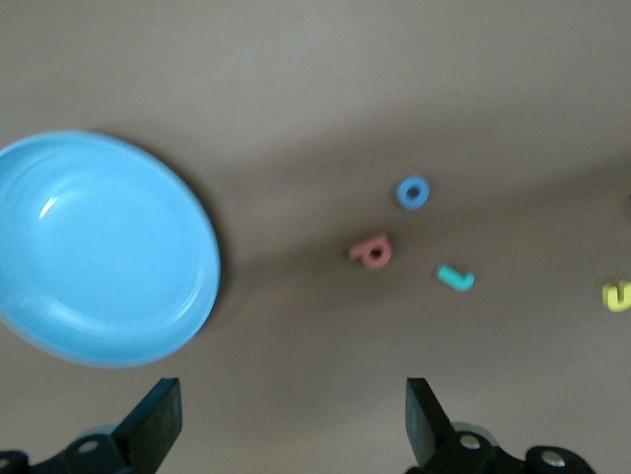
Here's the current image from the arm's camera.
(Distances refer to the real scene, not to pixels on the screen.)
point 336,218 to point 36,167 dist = 9.3in
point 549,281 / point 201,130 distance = 12.9in
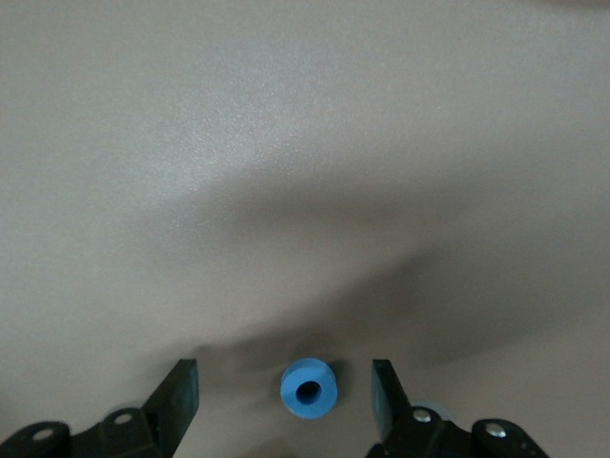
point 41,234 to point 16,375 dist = 2.6in
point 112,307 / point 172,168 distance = 2.6in
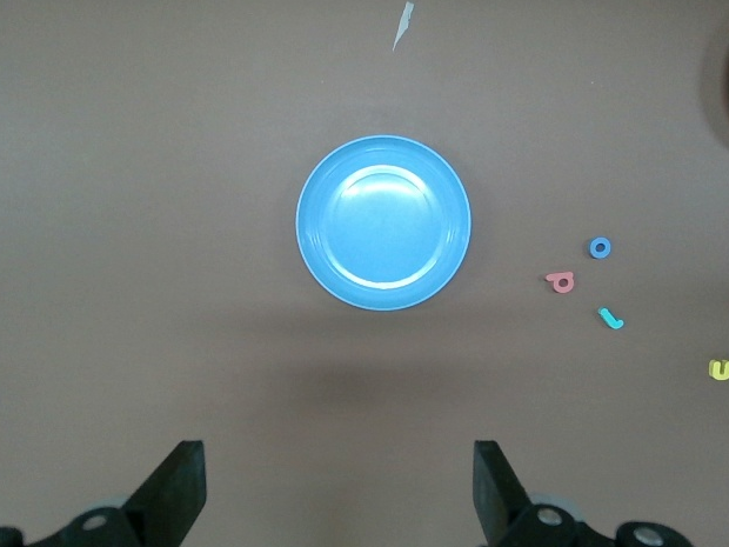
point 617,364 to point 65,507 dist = 28.7in
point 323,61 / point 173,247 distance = 11.0in
